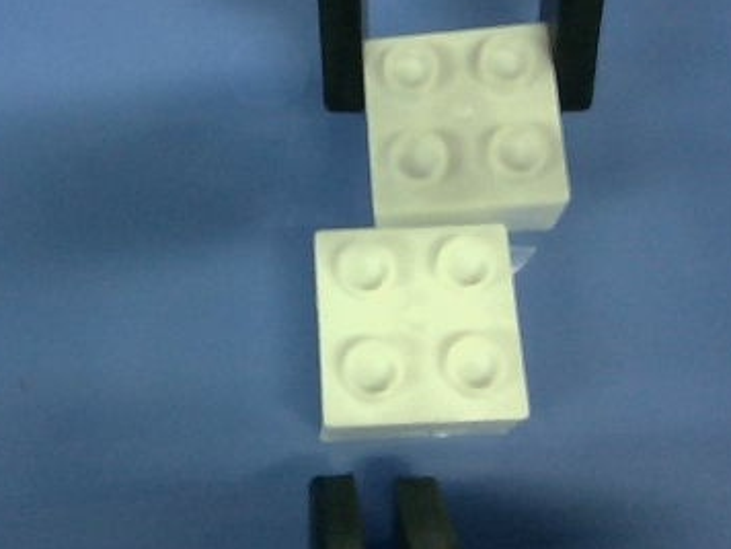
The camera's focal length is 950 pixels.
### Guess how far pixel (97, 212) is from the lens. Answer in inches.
Pixel (97, 212) sits about 6.9 inches away.

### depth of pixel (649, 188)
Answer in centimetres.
It's about 18.0 centimetres away.

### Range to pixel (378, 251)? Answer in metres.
Looks like 0.150 metres.

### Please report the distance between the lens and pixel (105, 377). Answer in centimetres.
Maybe 16.6 centimetres.

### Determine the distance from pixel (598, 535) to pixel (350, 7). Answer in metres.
About 0.095 metres apart.

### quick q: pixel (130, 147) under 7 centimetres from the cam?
no

